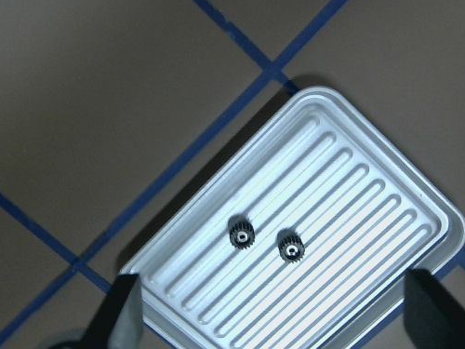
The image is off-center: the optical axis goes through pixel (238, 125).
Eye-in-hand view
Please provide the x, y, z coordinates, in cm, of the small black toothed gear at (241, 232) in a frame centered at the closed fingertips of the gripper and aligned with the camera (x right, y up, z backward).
(-0.9, -3.1, -20.1)

